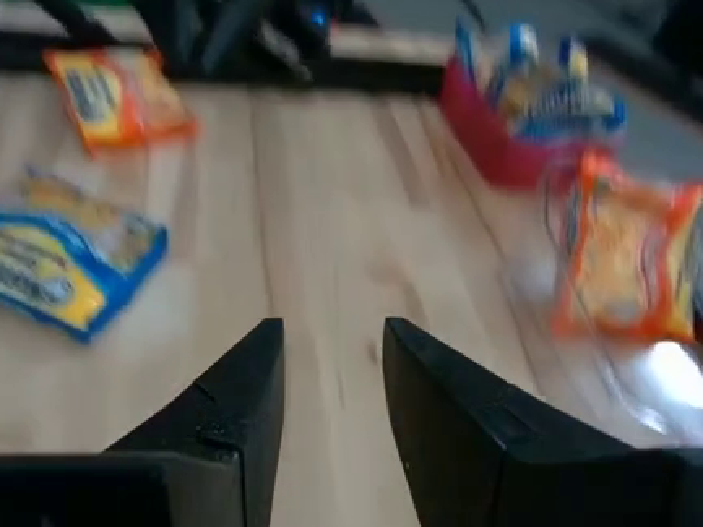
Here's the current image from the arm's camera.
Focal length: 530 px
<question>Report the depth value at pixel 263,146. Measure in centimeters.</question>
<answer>53.1</answer>
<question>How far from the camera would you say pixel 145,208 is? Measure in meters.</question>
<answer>0.435</answer>
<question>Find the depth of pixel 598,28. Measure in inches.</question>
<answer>136.9</answer>
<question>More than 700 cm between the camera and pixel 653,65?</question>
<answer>no</answer>
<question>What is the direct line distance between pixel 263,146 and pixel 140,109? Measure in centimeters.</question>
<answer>12.5</answer>
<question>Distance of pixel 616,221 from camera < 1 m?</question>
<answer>yes</answer>
